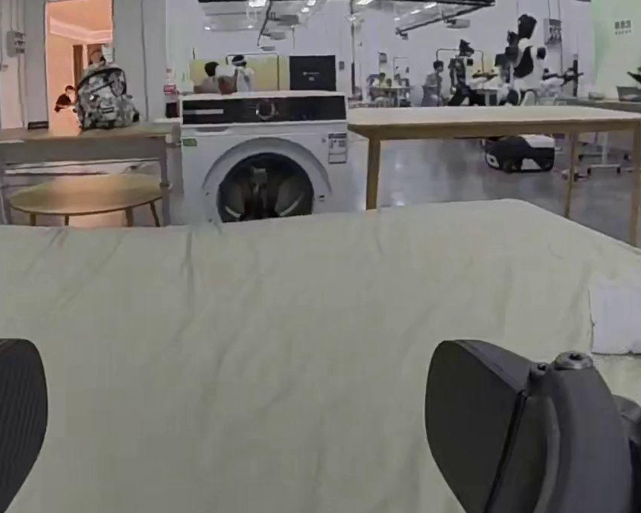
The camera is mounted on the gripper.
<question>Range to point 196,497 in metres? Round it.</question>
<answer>0.3</answer>
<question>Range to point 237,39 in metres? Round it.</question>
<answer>7.5</answer>
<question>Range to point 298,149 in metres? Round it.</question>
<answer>1.5</answer>
